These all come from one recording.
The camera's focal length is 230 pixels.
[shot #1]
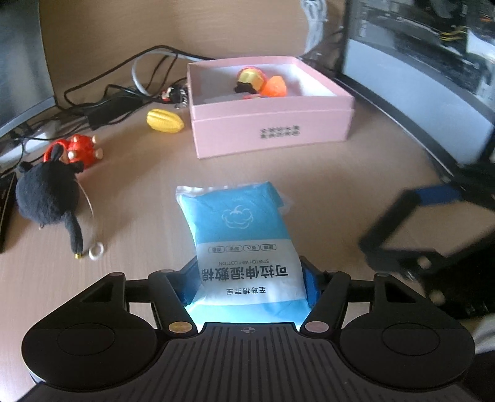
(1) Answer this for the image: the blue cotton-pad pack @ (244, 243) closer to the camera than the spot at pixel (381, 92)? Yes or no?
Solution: yes
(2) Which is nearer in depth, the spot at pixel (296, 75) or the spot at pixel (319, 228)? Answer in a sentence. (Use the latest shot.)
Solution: Checking the spot at pixel (296, 75) against the spot at pixel (319, 228), the one with less depth is the spot at pixel (319, 228).
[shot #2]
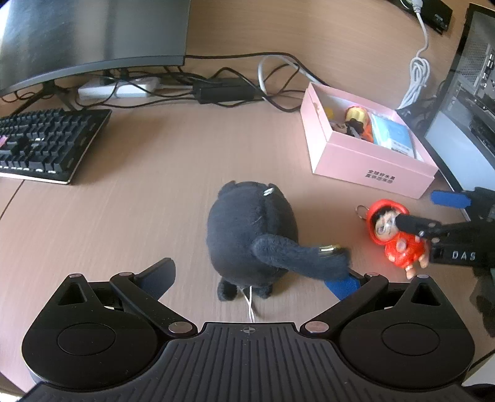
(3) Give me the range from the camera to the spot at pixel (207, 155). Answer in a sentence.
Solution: The spot at pixel (207, 155) lies at roughly 29.2 centimeters from the camera.
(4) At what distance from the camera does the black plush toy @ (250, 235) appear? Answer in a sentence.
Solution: The black plush toy @ (250, 235) has a depth from the camera of 13.9 centimeters.
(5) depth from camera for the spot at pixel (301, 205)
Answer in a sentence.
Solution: From where the picture was taken, the spot at pixel (301, 205) is about 26.0 centimeters away.
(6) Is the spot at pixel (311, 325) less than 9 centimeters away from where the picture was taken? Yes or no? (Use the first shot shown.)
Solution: yes
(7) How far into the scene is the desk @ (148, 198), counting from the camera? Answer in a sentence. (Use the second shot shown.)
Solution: The desk @ (148, 198) appears at a camera distance of 23.3 centimeters.
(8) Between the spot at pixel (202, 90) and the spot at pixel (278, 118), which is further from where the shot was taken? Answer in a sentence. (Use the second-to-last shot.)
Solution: Of the spot at pixel (278, 118) and the spot at pixel (202, 90), the camera is farther from the spot at pixel (202, 90).
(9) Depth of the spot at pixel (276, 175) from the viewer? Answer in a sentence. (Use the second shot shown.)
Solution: Relative to the camera, the spot at pixel (276, 175) sits at a depth of 28.7 centimeters.
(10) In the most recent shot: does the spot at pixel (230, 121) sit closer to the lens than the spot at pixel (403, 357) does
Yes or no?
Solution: no
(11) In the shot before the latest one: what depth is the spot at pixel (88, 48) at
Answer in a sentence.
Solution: As far as I can tell, the spot at pixel (88, 48) is 27.7 centimeters from the camera.
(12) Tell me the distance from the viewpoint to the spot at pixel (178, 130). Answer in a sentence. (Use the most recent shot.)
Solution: The spot at pixel (178, 130) appears at a camera distance of 32.3 centimeters.
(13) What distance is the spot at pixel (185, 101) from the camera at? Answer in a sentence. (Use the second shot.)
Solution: In camera coordinates, the spot at pixel (185, 101) has a depth of 39.1 centimeters.
